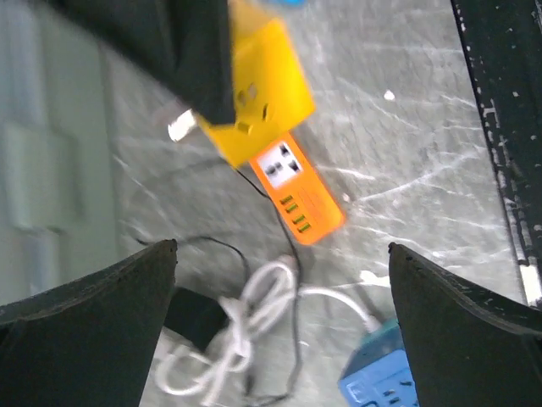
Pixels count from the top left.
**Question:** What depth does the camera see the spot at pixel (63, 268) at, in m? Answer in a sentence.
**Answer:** From where the picture was taken, the spot at pixel (63, 268) is about 0.354m away.

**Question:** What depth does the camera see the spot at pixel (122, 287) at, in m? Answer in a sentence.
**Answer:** From where the picture was taken, the spot at pixel (122, 287) is about 0.107m away.

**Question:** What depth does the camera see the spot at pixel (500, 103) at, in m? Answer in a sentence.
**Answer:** From where the picture was taken, the spot at pixel (500, 103) is about 0.311m away.

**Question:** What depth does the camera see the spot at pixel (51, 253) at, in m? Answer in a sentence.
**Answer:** From where the picture was taken, the spot at pixel (51, 253) is about 0.345m away.

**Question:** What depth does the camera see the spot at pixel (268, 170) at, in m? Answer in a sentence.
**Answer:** From where the picture was taken, the spot at pixel (268, 170) is about 0.354m away.

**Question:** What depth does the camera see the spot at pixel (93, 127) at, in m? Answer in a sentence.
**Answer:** From where the picture was taken, the spot at pixel (93, 127) is about 0.425m away.

